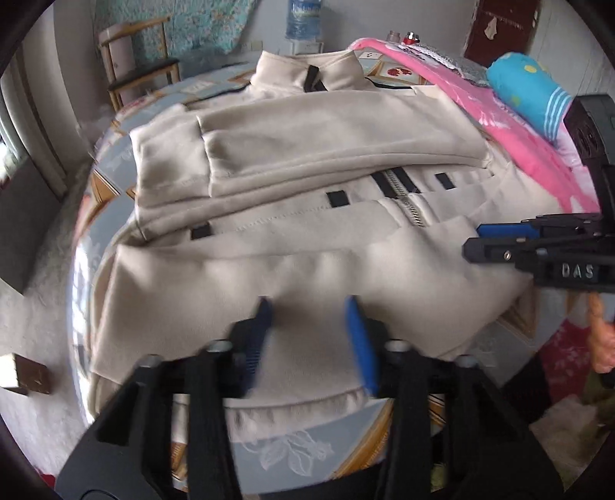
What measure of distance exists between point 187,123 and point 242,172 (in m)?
0.111

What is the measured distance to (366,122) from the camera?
0.248m

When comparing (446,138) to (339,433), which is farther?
(446,138)

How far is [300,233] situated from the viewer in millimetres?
159

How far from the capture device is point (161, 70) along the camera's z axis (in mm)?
760

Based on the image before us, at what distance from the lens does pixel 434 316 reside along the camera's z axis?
12.4cm

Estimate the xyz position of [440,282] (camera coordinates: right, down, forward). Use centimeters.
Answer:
(8.4, 2.3, 13.2)

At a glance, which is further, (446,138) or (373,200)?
(446,138)

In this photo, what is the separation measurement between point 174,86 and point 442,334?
583 mm

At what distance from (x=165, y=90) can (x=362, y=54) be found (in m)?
0.519

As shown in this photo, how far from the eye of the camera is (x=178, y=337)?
0.356 ft

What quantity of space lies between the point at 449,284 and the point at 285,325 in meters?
0.105

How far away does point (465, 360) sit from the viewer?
65mm

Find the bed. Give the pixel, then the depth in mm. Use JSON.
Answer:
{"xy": [291, 446], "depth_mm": 96}

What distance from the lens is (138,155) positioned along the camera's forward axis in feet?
0.639

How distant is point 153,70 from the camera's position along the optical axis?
0.743 metres

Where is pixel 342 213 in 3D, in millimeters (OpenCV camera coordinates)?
(25, -24, 172)

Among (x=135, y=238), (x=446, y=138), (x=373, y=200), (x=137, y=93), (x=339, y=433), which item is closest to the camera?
(x=339, y=433)
